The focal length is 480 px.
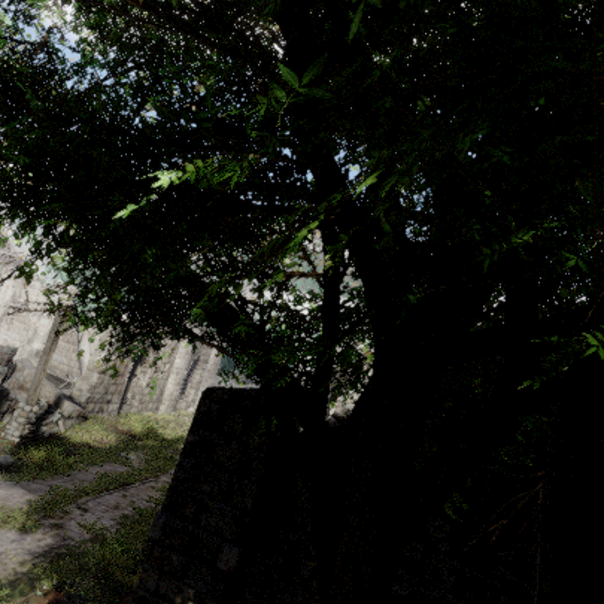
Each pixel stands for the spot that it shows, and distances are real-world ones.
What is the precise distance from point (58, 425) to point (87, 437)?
1.22m

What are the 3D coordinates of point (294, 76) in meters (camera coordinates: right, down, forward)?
(-0.02, -0.55, 1.18)

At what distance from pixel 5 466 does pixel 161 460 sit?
676 centimetres

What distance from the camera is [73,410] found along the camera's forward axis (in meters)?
19.6

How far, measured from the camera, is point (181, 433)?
24359 millimetres

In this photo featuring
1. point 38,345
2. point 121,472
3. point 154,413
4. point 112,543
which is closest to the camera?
point 112,543

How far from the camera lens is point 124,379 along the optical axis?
23.8 m

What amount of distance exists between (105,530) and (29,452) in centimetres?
519

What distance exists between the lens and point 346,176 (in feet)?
8.54

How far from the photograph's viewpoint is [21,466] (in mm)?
13426

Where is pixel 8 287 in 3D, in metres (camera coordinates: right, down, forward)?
(-21.37, -1.05, 32.29)

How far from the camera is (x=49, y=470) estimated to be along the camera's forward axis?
44.2 feet

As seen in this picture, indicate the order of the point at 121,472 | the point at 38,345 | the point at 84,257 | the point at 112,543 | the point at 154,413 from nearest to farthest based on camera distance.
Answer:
the point at 84,257 → the point at 112,543 → the point at 121,472 → the point at 154,413 → the point at 38,345

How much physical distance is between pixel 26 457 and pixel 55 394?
601 centimetres

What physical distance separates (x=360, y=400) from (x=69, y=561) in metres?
8.20

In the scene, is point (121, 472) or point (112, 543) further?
point (121, 472)

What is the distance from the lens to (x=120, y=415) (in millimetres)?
24194

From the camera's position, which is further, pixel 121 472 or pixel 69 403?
pixel 69 403

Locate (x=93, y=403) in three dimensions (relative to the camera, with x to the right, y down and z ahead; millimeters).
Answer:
(-9998, 4852, 21681)

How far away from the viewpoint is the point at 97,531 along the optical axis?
10.8 m

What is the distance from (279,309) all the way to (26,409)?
14304mm

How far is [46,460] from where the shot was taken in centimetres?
1417
